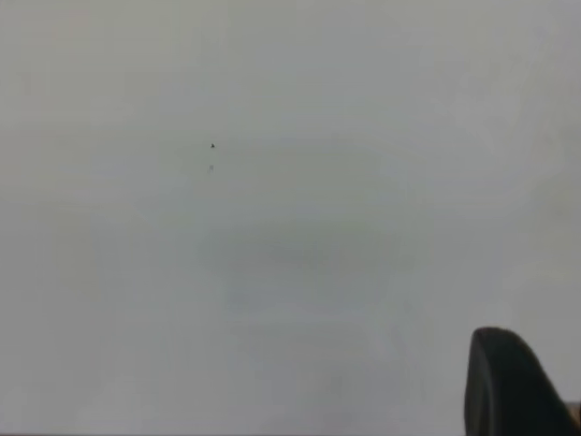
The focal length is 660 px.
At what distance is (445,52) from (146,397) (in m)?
0.384

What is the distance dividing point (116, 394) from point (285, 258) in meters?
0.155

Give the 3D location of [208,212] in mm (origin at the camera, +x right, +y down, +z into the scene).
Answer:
(-65, -5, 526)

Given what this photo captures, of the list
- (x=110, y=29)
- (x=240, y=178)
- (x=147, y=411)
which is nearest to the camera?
(x=147, y=411)

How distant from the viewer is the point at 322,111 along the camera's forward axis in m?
0.564

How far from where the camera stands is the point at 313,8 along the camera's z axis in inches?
24.11

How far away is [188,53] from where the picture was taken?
0.594m

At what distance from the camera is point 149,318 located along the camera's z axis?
48.9 cm

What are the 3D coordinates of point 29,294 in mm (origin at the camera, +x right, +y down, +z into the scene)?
(-195, 58, 500)

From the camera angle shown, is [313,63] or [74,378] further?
[313,63]

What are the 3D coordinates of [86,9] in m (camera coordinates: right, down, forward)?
(-0.188, -0.193, 0.618)

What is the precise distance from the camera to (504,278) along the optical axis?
1.623 feet

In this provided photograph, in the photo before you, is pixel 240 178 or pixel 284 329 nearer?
pixel 284 329

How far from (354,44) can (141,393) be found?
0.348 m

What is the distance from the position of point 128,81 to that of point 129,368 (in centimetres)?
25.4

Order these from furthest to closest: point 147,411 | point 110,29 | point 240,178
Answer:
point 110,29
point 240,178
point 147,411

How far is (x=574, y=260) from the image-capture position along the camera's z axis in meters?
0.499

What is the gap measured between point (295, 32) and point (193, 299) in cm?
26.5

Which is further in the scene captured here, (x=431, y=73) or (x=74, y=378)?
(x=431, y=73)

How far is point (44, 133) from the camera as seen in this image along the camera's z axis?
56.1 cm

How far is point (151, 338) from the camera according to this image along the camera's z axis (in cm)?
48.3

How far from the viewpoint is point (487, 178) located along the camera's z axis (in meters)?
0.532

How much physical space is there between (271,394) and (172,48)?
1.052ft
